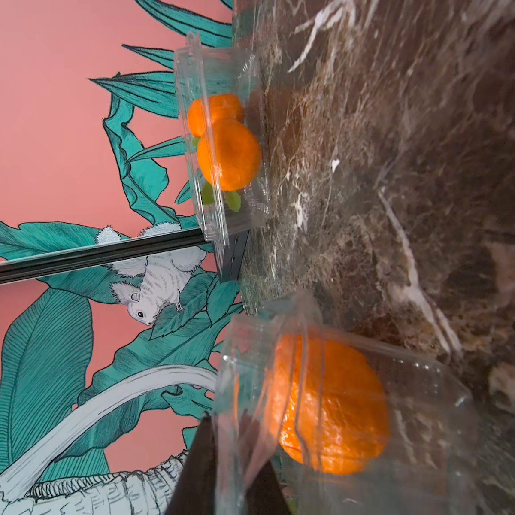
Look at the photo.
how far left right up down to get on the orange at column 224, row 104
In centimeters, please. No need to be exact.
left: 0 cm / up: 9 cm
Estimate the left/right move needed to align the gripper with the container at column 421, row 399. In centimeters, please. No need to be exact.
right: 9 cm
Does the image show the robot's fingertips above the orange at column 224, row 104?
no
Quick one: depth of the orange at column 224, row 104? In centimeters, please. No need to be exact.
approx. 28 cm
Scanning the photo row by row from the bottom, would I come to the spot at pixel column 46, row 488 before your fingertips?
yes
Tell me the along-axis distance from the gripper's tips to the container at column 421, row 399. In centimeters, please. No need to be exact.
approx. 3 cm
